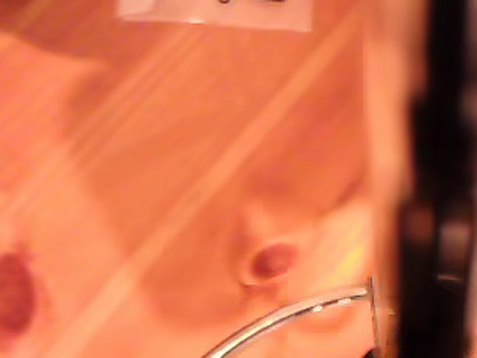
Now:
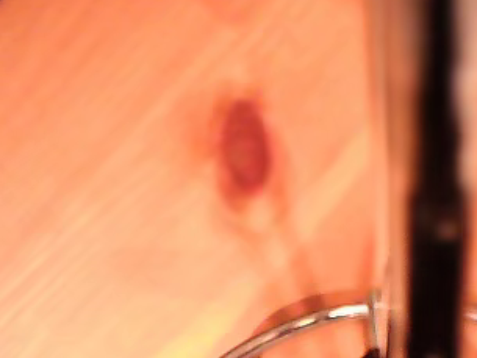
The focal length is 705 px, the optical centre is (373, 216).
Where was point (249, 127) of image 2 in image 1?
[14, 277]
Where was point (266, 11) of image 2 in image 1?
[34, 179]
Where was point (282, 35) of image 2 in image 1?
[47, 198]
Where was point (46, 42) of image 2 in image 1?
out of view
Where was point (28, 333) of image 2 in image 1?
out of view
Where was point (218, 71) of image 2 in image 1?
out of view
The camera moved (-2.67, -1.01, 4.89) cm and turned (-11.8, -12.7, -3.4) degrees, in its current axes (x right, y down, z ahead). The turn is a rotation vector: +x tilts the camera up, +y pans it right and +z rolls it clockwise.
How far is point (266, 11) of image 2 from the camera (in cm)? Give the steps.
In image 1: (34, 179)
Lens distortion: small
With the camera's turn undone = (34, 179) rotated by (11.8, 12.7, 3.4) degrees = (210, 23)
Shift in x = 210 - 266 = -56 px
Pixels from centre = 210 - 373 = -163 px
Depth = (focal length · move right - pixels from centre · move ahead) / shift = (705 · (-2.67) - (-163) · 4.89) / (-56) = (-1882.35 - (-797.07)) / (-56) = -1085.28 / (-56) = 19.4 cm
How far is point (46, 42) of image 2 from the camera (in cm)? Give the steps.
In image 1: out of view, so can't triangulate
Estimated depth ≈ 21.0 cm
